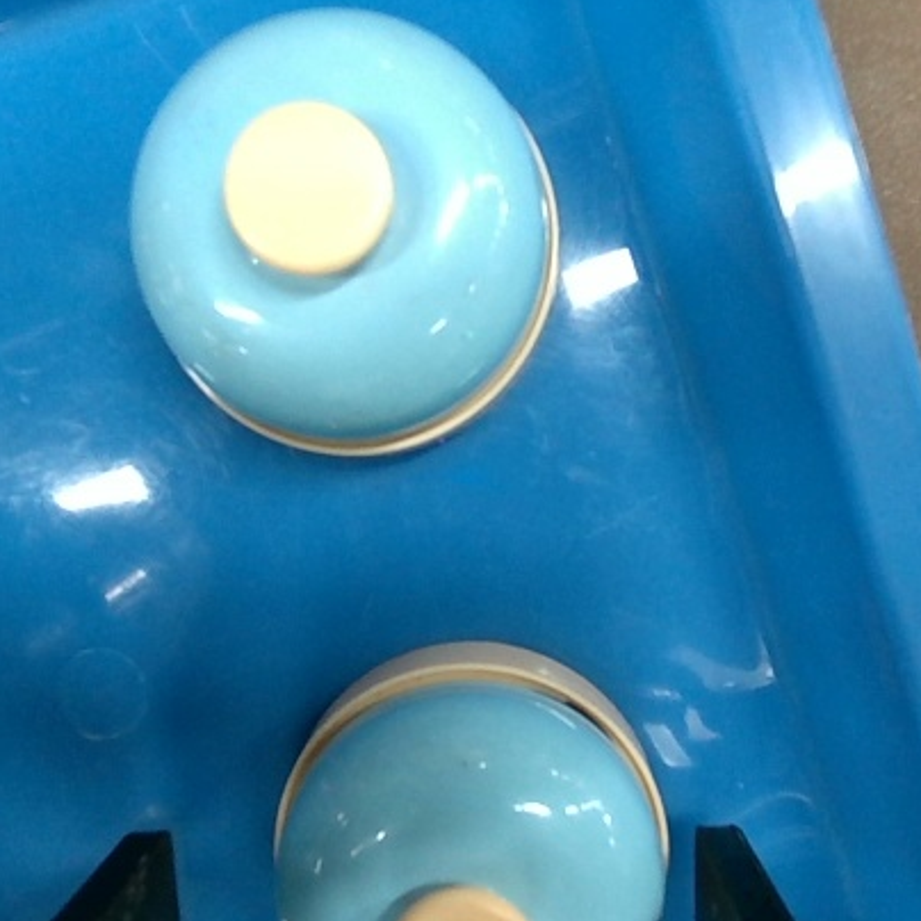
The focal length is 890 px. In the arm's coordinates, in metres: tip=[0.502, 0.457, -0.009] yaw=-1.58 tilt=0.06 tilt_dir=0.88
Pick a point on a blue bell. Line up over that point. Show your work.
Blue bell: pixel (470, 867)
Spot straight below the gripper: (435, 844)
Error right in the picture ≈ 0.010 m
Error up in the picture ≈ 0.019 m (measured in the arm's xy plane; from this camera angle, the point appears below the landing spot)
Picture right, in the arm's axes = (cos(yaw), sin(yaw)) = (cos(-1.58), sin(-1.58)) = (-0.009, -1.000)
Picture up, in the arm's axes = (-sin(yaw), cos(yaw)) = (1.000, -0.009)
Move = error right × picture right + error up × picture up = 0.010 × (-0.009, -1.000) + 0.019 × (1.000, -0.009) = (0.019, -0.010) m
Target = tip + move = (0.502, 0.457) + (0.019, -0.010) = (0.521, 0.447) m
Distance to move = √(0.019² + (-0.010)²) = 0.021 m
Lined up before the move (within 0.02 m)? 0.021 ≥ 0.02, so no
